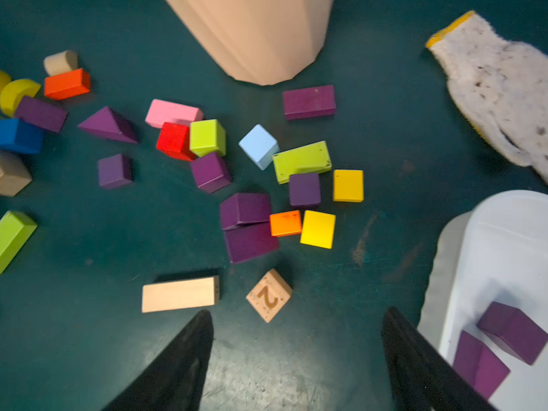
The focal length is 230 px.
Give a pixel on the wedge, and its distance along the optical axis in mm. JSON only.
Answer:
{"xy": [107, 126], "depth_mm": 278}

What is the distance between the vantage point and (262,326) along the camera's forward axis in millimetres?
243

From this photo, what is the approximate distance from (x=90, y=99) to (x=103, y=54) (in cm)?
6.6

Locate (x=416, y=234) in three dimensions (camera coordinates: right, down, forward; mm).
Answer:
(152, 28, 233)

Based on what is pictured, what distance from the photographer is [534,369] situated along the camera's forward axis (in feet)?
0.645

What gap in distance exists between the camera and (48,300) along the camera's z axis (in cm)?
28.2

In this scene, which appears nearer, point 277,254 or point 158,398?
point 158,398

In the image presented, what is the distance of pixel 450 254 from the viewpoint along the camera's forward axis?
0.605 ft

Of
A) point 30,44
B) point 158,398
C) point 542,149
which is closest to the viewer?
point 158,398

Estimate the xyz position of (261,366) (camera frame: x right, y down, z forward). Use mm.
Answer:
(-10, 148, 237)

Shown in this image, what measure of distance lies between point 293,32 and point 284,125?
0.294ft

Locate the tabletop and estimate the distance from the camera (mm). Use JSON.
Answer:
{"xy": [390, 141], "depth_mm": 253}

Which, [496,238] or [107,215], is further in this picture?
[107,215]

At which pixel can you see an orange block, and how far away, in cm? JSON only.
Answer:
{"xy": [285, 223], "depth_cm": 22.8}

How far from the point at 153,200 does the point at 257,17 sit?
213 mm

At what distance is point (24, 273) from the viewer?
29.2 centimetres

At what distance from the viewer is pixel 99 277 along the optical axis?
278mm

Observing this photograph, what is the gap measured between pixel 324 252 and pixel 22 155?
40.0cm

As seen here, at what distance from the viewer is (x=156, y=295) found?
0.251m

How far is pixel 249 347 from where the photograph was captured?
24.2 centimetres
